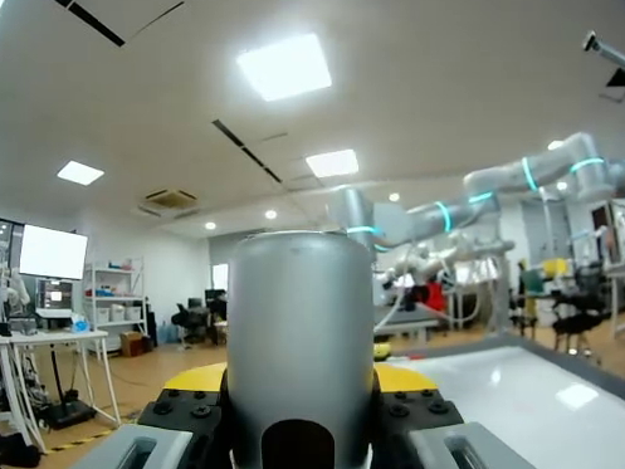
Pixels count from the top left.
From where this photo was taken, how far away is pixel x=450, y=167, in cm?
359.5 cm.
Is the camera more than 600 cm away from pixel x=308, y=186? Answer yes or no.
No.
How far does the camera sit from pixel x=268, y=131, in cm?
267.8 cm.
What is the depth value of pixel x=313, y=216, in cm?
540.1 cm.
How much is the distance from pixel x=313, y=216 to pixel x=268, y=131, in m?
2.866 m.
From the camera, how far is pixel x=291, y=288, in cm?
7.5 cm.
